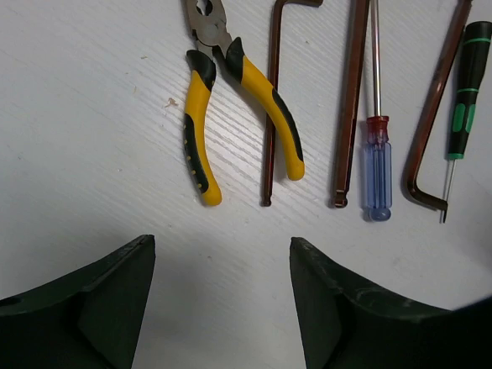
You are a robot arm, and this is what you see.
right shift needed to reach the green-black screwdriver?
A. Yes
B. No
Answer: A. Yes
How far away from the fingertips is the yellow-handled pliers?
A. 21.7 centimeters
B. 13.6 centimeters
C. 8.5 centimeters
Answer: B. 13.6 centimeters
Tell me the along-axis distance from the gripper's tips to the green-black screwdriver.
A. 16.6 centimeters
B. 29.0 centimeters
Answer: A. 16.6 centimeters
